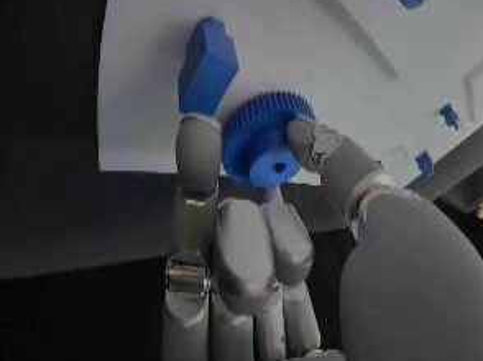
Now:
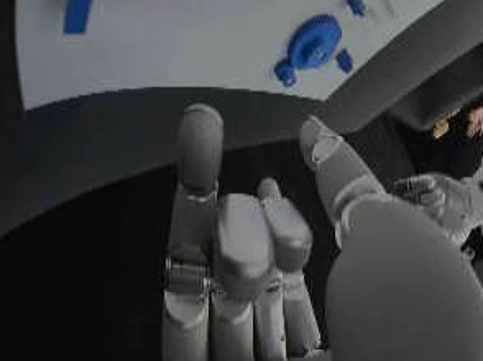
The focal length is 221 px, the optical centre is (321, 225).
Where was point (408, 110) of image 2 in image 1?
[458, 195]
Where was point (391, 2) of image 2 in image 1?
[474, 108]
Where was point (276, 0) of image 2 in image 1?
[387, 110]
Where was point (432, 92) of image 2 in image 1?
[480, 174]
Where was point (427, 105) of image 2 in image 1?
[475, 188]
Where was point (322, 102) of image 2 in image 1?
hidden
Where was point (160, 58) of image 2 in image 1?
hidden
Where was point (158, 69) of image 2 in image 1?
hidden
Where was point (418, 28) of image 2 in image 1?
out of view
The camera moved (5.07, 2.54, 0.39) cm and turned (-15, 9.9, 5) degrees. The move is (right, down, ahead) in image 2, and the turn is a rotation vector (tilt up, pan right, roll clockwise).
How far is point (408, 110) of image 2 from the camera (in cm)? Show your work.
Same point in image 1: (458, 195)
Lens distortion: too large to triangulate
Depth by eye ≈ 117.7 cm
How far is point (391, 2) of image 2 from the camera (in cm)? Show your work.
Same point in image 1: (474, 108)
Lens distortion: too large to triangulate
Depth by eye ≈ 18.9 cm
